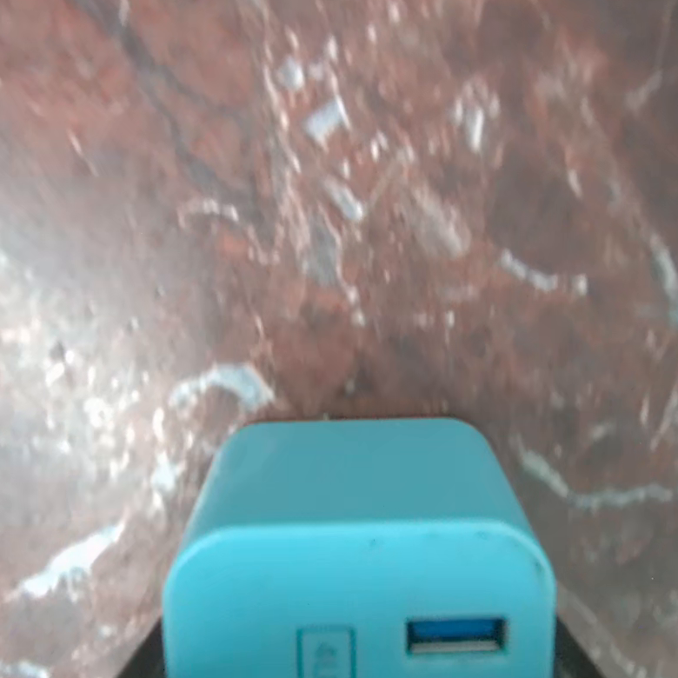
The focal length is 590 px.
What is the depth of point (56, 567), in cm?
10.3
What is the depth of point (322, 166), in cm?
9.4
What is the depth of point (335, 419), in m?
0.101
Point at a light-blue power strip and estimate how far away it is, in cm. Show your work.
Position in the image: (357, 593)
Edges: (162, 624), (554, 624)
Span in the image = 554 − 162 = 392 px
True span ≈ 4.8 cm
Depth = focal length × true span ÷ span in the image = 590 × 4.8 ÷ 392 = 7.2 cm
